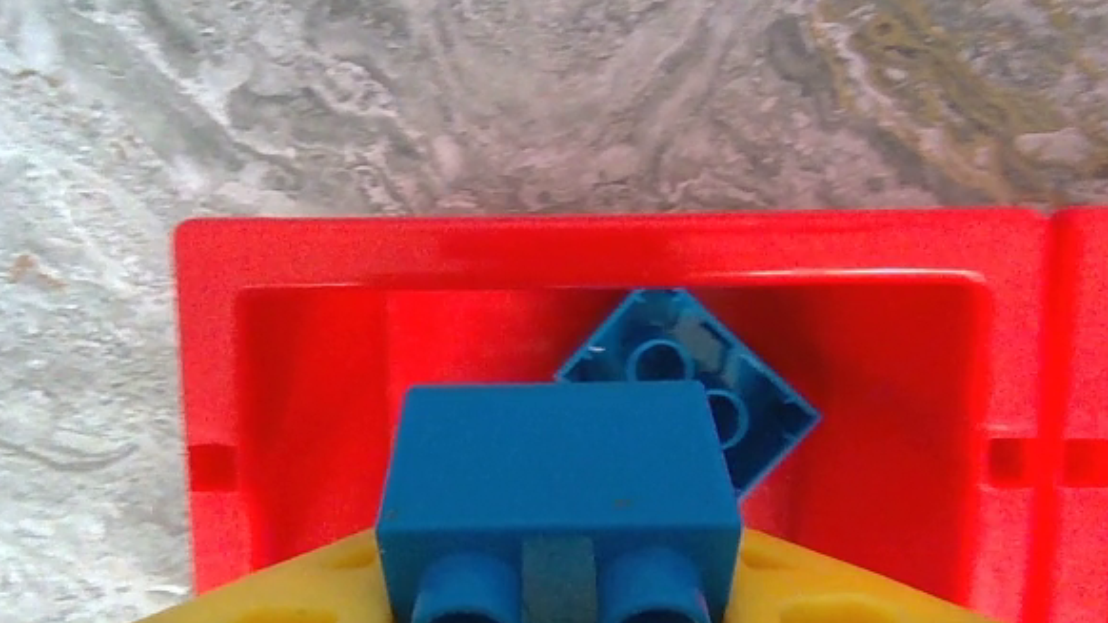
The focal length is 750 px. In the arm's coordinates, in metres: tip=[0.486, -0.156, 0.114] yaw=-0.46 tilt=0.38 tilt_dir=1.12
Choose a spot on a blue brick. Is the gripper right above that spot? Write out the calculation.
Blue brick: at (558, 486)
Going straight down, the gripper lands at: (554, 568)
Error right in the image: about 0.001 m
Error up in the image: about 0.017 m
Image right, in the arm's axes = (cos(yaw), sin(yaw)) = (cos(-0.46), sin(-0.46)) = (0.896, -0.444)
Image up, in the arm's axes = (-sin(yaw), cos(yaw)) = (0.444, 0.896)
Move = error right * image right + error up * image up = 0.001 * (0.896, -0.444) + 0.017 * (0.444, 0.896) = (0.008, 0.015) m
New position = tip + move = (0.486, -0.156) + (0.008, 0.015) = (0.494, -0.141) m
Distance to move = sqrt(0.008^2 + 0.015^2) = 0.017 m
Lined up (within 0.02 m)? 0.017 < 0.02, so yes
